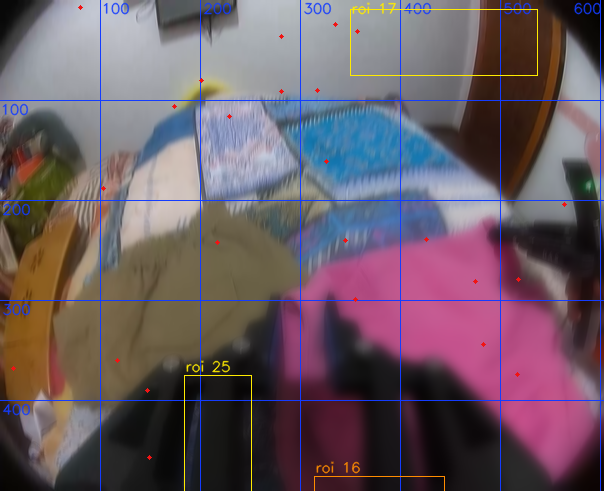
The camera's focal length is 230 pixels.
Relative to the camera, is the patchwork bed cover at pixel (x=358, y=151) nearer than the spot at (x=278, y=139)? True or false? true
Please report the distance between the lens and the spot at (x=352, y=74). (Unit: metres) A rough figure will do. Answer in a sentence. It's 1.17 m away.
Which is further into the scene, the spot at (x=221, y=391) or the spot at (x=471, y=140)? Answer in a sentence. The farther one is the spot at (x=471, y=140).
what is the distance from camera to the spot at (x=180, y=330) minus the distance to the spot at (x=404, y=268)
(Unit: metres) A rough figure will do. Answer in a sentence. It's 0.04 m farther away.
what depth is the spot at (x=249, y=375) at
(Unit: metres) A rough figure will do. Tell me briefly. 0.07 m from the camera.
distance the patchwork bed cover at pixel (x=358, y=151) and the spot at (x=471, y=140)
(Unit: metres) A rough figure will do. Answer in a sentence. They're about 2.05 m apart.
